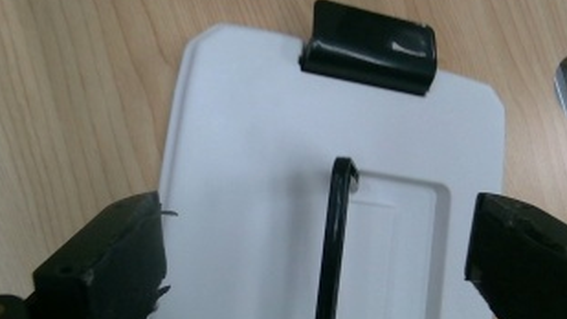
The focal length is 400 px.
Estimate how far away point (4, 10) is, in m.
0.190
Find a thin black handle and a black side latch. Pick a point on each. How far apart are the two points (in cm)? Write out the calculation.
Thin black handle: at (345, 178), depth ≈ 16.0 cm
Black side latch: at (369, 48), depth ≈ 19.1 cm
Gap across the image ≈ 6.6 cm
Depth gap = 19.1 - 16.0 = 3.1 cm
Straight-line distance = sqrt(gap across the image^2 + depth gap^2) = sqrt(6.6^2 + 3.1^2) = 7.3 cm
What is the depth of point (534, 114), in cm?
25.7
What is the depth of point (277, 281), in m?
0.185
